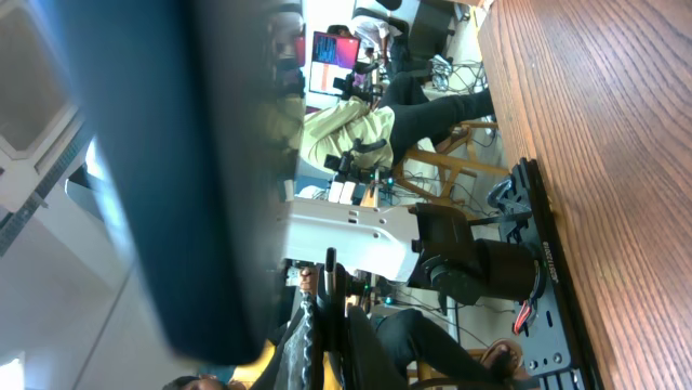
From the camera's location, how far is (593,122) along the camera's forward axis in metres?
0.358

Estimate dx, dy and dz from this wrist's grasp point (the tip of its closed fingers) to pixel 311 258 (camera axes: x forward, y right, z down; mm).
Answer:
(237, -29, 26)

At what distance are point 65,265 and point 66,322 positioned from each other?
0.493 metres

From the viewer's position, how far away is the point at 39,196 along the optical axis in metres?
2.084

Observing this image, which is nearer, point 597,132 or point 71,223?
point 597,132

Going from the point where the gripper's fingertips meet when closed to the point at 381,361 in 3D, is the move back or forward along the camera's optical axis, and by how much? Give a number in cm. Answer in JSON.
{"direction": "back", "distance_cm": 3.1}

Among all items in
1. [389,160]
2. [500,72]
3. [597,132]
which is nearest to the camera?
[597,132]

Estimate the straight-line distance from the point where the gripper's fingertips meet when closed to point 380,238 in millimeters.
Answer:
232

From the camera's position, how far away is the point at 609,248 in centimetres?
31.3

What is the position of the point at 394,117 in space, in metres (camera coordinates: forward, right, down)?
(1.739, 0.254, -0.376)

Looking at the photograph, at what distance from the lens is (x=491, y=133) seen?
7.689ft

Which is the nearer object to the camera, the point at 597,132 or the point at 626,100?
the point at 626,100

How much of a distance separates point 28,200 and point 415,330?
223.9 centimetres

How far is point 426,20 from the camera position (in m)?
3.230

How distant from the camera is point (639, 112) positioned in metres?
0.307

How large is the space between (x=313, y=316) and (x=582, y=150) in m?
0.393

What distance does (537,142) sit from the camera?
0.447m

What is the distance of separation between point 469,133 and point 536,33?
5.720 ft

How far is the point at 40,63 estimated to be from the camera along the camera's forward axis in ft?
6.048

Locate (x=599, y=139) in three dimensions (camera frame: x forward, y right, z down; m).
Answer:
(0.346, 0.256, -0.054)

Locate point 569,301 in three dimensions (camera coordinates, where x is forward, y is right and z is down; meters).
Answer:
(0.340, 0.221, 0.106)

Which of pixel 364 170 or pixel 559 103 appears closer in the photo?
pixel 559 103

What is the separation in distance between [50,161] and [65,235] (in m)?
1.036

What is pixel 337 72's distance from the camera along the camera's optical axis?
2.784 meters

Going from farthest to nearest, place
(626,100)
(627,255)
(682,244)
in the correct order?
(626,100) > (627,255) > (682,244)

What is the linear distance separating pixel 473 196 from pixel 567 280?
2143 millimetres

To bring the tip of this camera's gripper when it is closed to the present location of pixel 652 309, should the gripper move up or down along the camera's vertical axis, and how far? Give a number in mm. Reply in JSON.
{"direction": "down", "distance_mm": 53}
